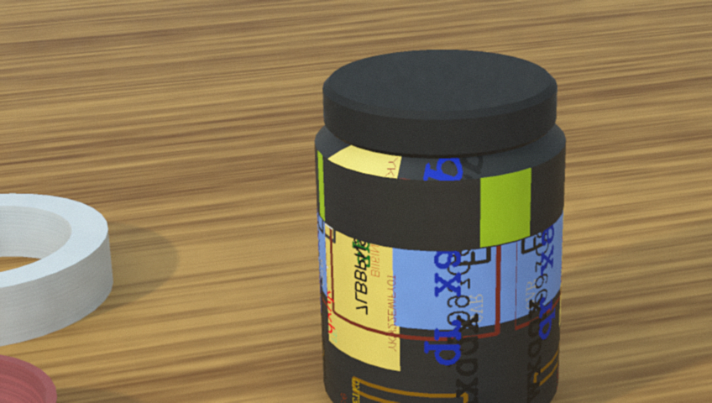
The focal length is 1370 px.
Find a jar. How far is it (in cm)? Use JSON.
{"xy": [440, 229], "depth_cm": 41.4}
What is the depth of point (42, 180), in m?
0.694
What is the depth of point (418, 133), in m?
0.407
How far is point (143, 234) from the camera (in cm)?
62.3
